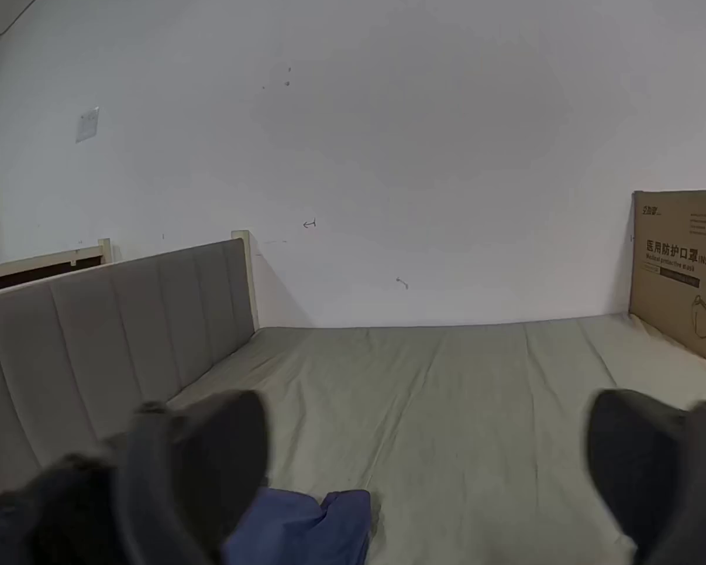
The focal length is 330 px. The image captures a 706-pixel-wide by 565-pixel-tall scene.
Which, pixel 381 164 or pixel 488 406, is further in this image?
pixel 381 164

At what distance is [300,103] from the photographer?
1.107 meters

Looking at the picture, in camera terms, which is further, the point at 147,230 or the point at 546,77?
the point at 147,230

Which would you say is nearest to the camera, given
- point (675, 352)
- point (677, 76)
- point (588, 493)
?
point (588, 493)

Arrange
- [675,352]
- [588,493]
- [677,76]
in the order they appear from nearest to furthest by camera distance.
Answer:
[588,493]
[675,352]
[677,76]

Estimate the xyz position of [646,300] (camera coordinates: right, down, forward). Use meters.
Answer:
(1.049, 0.100, 0.882)

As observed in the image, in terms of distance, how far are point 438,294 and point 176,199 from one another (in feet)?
3.740

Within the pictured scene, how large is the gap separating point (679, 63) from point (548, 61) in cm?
68.4

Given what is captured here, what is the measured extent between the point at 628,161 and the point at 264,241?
4.711 feet

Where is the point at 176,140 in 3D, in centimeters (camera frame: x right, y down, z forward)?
(-79.0, -57.1, 124.2)

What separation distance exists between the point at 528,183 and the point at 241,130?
3.593ft

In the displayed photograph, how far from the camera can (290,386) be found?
0.832 meters

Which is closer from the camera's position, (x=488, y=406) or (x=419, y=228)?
(x=488, y=406)

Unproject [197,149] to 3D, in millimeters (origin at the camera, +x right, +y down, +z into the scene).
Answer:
(-664, -517, 1229)

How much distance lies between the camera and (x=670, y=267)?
28.95 inches

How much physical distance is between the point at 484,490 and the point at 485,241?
851 mm

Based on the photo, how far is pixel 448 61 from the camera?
37.99 inches

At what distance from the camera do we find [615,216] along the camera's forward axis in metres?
0.951

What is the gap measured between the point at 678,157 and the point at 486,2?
101.3cm

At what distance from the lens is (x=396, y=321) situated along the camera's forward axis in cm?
120.9

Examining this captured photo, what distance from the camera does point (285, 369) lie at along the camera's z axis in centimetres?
92.8

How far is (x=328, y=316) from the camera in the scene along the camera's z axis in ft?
4.131

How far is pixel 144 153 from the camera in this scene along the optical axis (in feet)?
4.228
